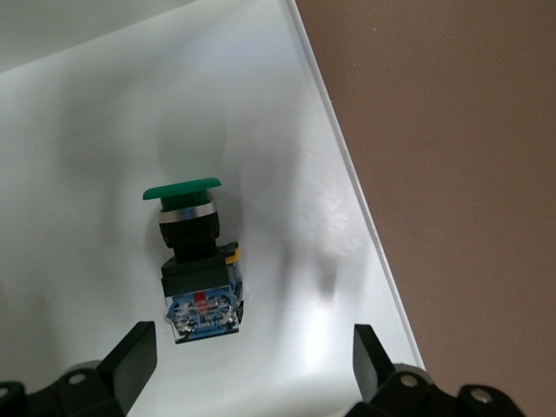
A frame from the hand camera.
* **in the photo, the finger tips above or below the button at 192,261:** below
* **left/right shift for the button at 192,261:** left 32 millimetres
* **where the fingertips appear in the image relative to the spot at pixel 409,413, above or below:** above
